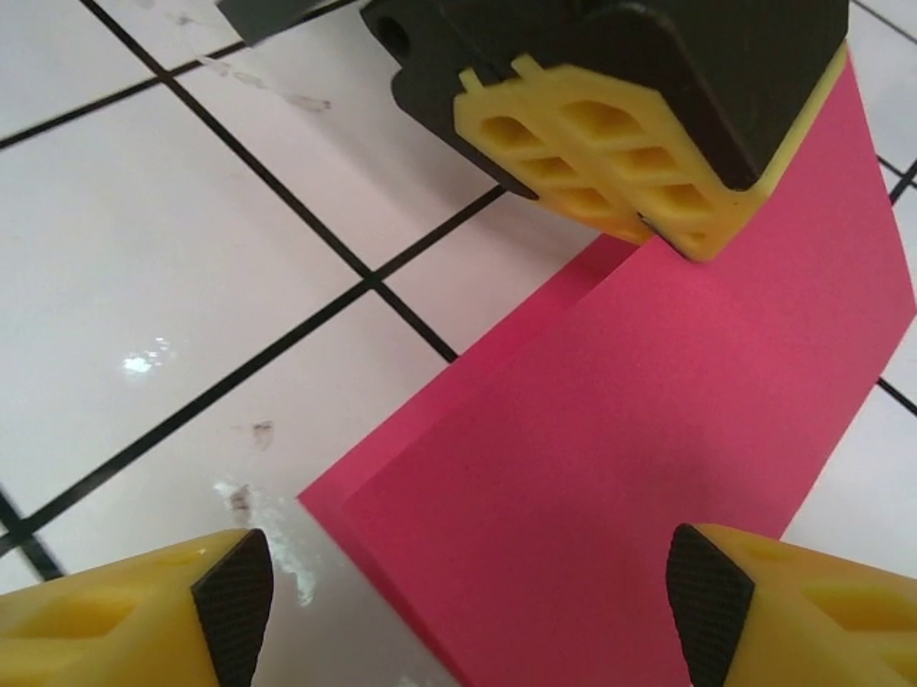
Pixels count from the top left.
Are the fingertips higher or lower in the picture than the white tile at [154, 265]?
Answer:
lower
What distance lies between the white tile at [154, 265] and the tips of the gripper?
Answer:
11.8 centimeters
